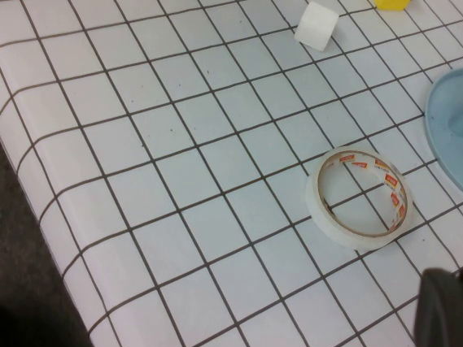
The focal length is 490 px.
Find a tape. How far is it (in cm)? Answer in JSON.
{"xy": [369, 162], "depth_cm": 45.6}
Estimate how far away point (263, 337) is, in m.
0.36
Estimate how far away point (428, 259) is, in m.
0.43
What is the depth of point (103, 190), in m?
0.38
